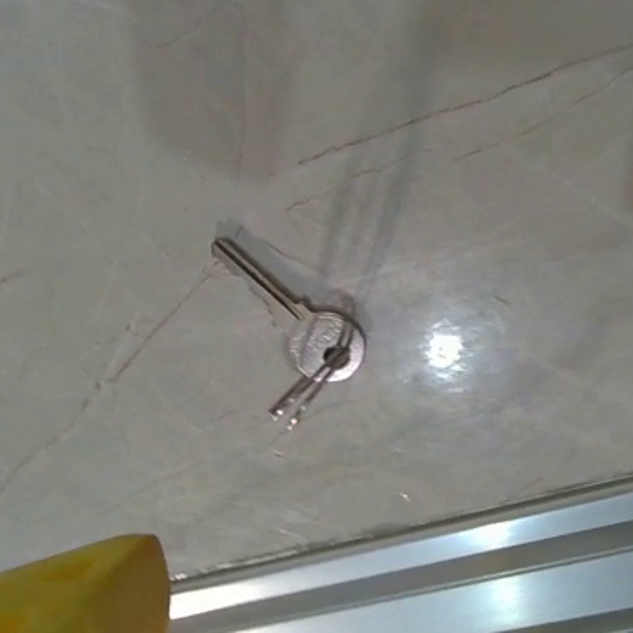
### If this photo were flipped top-to-bottom, would the aluminium rail at (544, 570) appear to the right or left of the small silvery-grey key at (291, 326)?
right

### Could the gripper sweep through the whole right half of the photo and hit the aluminium rail at (544, 570)?
yes

### Pulling a blind down over this picture from the top, which disappears first: the aluminium rail at (544, 570) or the small silvery-grey key at (291, 326)?
the small silvery-grey key

### Reading the image line by line, starting at the top like a page of text, which of the small silvery-grey key at (291, 326) or the aluminium rail at (544, 570) comes later?
the aluminium rail

